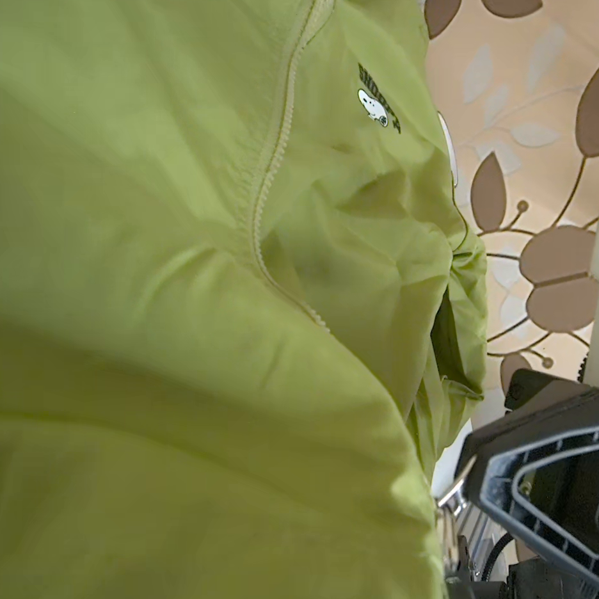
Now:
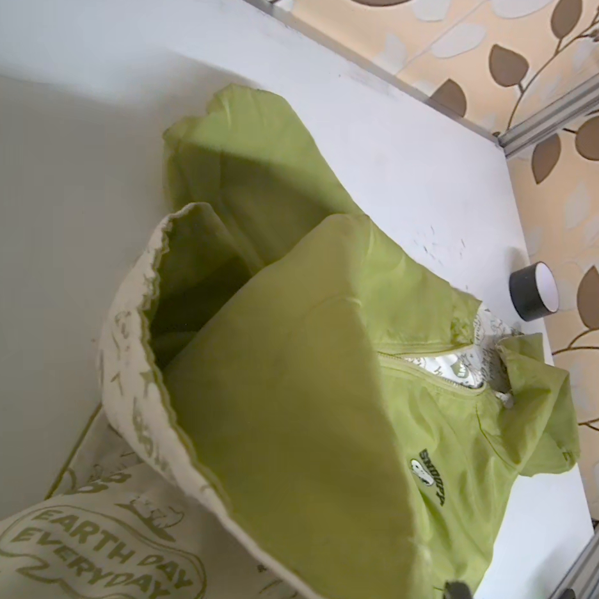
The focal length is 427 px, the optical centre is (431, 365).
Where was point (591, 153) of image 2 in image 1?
[498, 7]
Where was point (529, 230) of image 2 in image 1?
hidden
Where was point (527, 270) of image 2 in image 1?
hidden
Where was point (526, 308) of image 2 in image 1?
hidden
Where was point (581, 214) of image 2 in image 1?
[481, 84]
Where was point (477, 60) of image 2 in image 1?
out of view
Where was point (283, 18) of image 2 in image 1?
out of view
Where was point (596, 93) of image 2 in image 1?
out of view
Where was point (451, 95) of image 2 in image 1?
out of view
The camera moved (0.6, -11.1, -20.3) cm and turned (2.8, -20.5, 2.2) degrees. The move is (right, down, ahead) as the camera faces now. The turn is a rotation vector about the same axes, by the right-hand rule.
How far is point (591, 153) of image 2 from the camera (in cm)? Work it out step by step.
Same point in image 1: (498, 7)
Lens distortion: small, but non-square pixels can throw off triangulation
Depth ≈ 79.1 cm
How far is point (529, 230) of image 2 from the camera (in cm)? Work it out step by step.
Same point in image 1: hidden, so can't triangulate
Depth ≈ 88.1 cm
